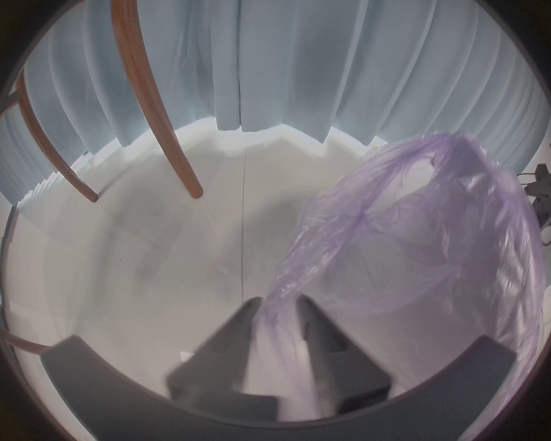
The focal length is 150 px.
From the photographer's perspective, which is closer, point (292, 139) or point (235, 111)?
point (235, 111)

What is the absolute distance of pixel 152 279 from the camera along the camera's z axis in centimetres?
19.7

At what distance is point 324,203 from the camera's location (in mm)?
282

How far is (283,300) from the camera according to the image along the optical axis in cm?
18.8

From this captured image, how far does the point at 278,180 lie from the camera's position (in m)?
0.33

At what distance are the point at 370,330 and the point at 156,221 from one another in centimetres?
44.1

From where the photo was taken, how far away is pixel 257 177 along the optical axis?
0.32 metres

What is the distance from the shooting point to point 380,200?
1.023 feet

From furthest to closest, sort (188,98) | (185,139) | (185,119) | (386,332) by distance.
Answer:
(185,139) → (185,119) → (188,98) → (386,332)

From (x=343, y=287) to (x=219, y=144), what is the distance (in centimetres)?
43.9

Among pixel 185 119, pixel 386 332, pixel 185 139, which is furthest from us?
pixel 185 139

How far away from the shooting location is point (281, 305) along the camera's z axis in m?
0.18

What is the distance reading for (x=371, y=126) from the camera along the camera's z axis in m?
0.35

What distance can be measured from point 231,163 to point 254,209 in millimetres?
143

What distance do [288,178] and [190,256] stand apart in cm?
25.6

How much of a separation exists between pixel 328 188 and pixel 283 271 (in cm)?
21.3

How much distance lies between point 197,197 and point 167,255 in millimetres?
127

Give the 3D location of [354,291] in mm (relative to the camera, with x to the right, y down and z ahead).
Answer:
(123, 110, 201)

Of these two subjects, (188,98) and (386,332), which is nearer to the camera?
(386,332)

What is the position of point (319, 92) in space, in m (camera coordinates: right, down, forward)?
(0.104, -0.302, 0.274)

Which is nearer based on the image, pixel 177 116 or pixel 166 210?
pixel 166 210

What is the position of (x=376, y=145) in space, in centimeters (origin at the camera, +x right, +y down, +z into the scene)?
(40.7, -30.0, 48.5)

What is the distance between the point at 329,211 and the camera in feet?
0.86
